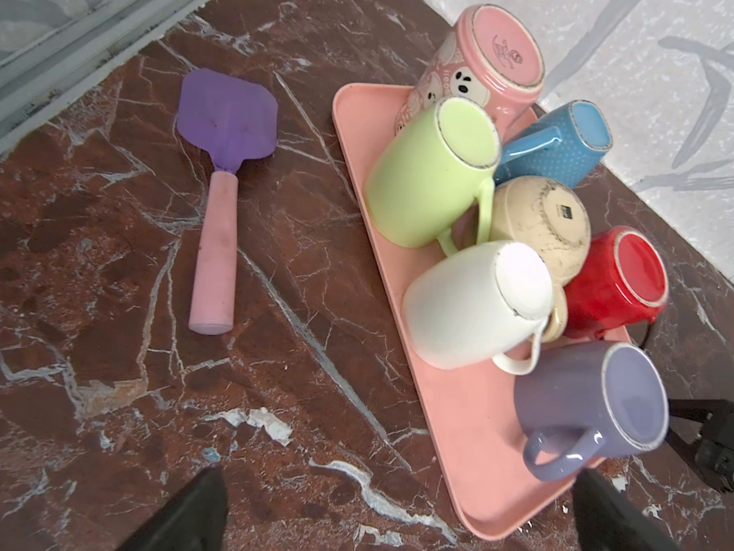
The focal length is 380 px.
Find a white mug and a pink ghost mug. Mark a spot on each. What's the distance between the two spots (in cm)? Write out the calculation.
White mug: pixel (478, 304), depth: about 24.5 cm
Pink ghost mug: pixel (486, 66), depth: about 27.6 cm
Gap across the image: about 15.9 cm
Depth gap = 27.6 - 24.5 = 3.1 cm
Total distance = sqrt(gap across the image^2 + depth gap^2) = sqrt(15.9^2 + 3.1^2) = 16.2 cm
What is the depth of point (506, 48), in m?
0.29
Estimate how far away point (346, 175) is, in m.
0.34
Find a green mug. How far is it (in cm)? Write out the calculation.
Pixel: (437, 165)
Opposite edges: (421, 246), (443, 98)
Size in pixels = sqrt((443 - 421)^2 + (246 - 98)^2) = 150 px
Real size: about 11.1 cm
Depth = focal length * real size / size in pixels = 380 * 11.1 / 150 = 28.1 cm
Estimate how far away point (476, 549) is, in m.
0.29
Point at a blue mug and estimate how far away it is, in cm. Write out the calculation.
Pixel: (561, 146)
Opposite edges: (532, 124), (575, 186)
Size in pixels = sqrt((575 - 532)^2 + (186 - 124)^2) = 75 px
Real size: about 6.1 cm
Depth = focal length * real size / size in pixels = 380 * 6.1 / 75 = 30.9 cm
